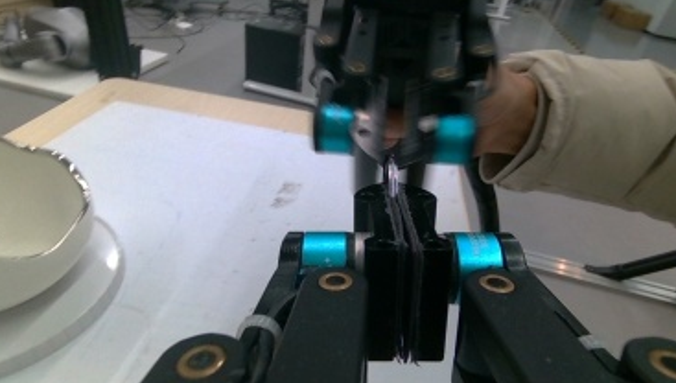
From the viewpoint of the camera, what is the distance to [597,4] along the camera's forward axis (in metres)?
4.828

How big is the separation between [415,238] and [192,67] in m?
2.512

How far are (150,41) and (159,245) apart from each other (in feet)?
8.687

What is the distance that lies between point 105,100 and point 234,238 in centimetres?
39.3

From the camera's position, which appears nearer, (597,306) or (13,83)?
(597,306)

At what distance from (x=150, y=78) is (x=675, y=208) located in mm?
2320

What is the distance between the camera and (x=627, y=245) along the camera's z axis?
158.4 centimetres

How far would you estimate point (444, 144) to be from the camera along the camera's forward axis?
0.129 metres

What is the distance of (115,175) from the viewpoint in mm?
446

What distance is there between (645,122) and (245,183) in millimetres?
377

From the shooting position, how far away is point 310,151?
21.39 inches

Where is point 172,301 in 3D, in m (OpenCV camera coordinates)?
(-0.134, 0.089, 0.324)

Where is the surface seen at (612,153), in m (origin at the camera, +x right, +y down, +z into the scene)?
(0.186, -0.026, 0.262)

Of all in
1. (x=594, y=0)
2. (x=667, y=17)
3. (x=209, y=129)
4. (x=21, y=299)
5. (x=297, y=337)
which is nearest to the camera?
(x=297, y=337)

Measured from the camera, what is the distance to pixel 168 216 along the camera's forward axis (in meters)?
0.404

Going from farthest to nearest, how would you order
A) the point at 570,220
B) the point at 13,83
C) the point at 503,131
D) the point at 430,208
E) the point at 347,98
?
the point at 13,83 → the point at 570,220 → the point at 503,131 → the point at 347,98 → the point at 430,208

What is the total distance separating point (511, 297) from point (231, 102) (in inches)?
26.19

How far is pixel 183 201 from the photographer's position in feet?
1.393

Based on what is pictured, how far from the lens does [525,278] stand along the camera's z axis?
2.77 inches

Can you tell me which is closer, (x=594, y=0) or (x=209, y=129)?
(x=209, y=129)

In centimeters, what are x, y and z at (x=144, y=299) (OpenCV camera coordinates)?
(-15.5, 8.7, 32.3)

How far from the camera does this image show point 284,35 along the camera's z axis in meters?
2.024

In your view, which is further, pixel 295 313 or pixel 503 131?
pixel 503 131
